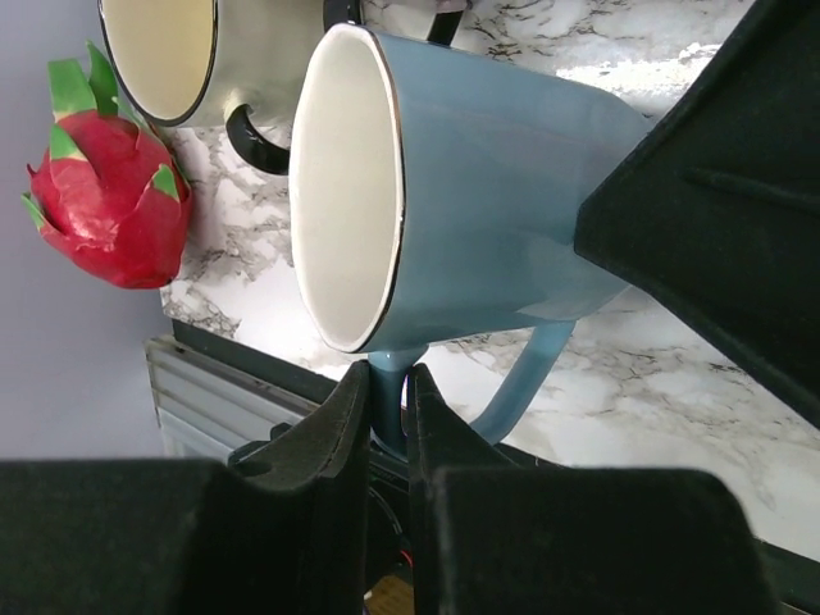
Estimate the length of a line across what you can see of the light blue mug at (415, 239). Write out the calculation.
Actual size ≈ 9.9 cm
Edges: (290, 208), (620, 291)
Size in pixels = √((620 - 290)² + (291 - 208)²) = 340 px
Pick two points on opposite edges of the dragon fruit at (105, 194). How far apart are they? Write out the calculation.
Actual size ≈ 12.9 cm
Edges: (54, 119), (167, 283)
Size in pixels = √((167 - 54)² + (283 - 119)²) = 199 px
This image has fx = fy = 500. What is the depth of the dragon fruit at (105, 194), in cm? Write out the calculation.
Distance = focal length × actual size / size in pixels = 500 × 12.9 / 199 = 32.4 cm
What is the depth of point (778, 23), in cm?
6.9
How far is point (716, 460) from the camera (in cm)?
19.5
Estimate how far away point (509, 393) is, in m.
0.151
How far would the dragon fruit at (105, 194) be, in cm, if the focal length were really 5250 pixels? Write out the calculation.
Distance = focal length × actual size / size in pixels = 5250 × 12.9 / 199 = 340.3 cm
